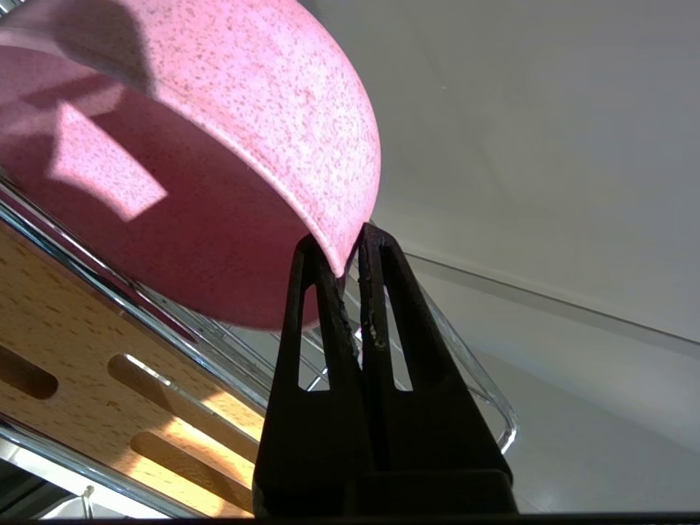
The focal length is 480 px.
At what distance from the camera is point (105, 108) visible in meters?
0.138

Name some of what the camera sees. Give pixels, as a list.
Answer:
- pink bowl (169, 146)

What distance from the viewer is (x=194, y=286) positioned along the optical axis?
0.551 feet

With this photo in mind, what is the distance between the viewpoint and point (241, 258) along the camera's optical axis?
16.6 cm

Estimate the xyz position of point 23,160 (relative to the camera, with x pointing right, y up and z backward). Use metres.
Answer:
(-0.099, 0.031, -0.135)

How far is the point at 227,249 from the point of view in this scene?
16.6 cm

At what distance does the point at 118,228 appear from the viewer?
0.158m

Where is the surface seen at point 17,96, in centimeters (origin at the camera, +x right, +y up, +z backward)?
(-8.9, 4.5, -11.9)

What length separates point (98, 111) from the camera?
0.138 m

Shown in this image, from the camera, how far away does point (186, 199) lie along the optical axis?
162 millimetres

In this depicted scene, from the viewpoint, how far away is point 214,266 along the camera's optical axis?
0.549 feet
